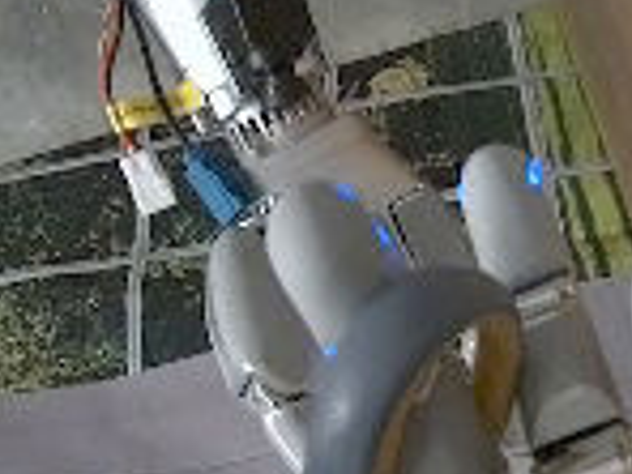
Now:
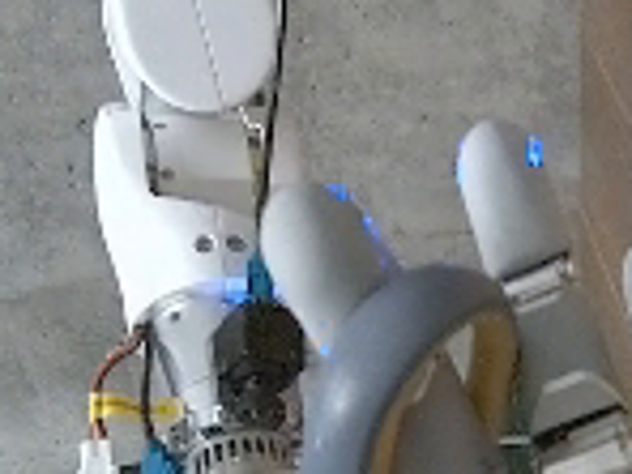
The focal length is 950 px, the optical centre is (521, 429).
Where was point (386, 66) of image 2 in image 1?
out of view
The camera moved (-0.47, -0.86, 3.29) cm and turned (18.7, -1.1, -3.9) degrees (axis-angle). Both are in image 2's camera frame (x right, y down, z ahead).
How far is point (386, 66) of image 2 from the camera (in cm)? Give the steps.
Same point in image 1: out of view, so can't triangulate
Estimated depth ≈ 88.6 cm
